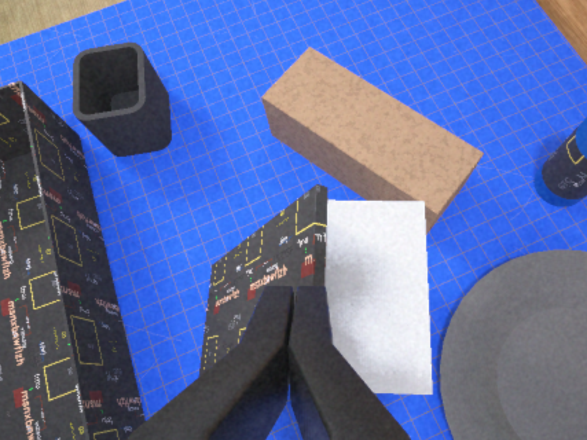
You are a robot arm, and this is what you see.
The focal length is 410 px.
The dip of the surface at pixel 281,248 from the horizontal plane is 57 deg.
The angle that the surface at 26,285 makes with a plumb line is 90 deg.
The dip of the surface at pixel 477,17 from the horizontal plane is 0 deg.
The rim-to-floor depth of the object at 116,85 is 4.9cm.
